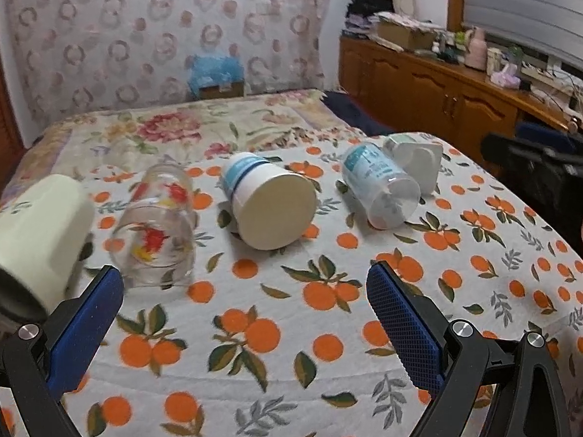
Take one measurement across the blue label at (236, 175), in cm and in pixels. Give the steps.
Actual size ≈ 4.3 cm
Opposite edges: (223, 188), (258, 157)
Apparent size = √((258 - 223)² + (188 - 157)²) = 47 px
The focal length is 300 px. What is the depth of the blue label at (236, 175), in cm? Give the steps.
Distance = focal length × actual size / apparent size = 300 × 4.3 / 47 = 27.4 cm
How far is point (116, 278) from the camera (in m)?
0.106
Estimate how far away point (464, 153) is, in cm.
121.2
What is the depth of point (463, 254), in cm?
23.2
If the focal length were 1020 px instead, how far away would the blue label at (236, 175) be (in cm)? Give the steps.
Distance = focal length × actual size / apparent size = 1020 × 4.3 / 47 = 93.3 cm
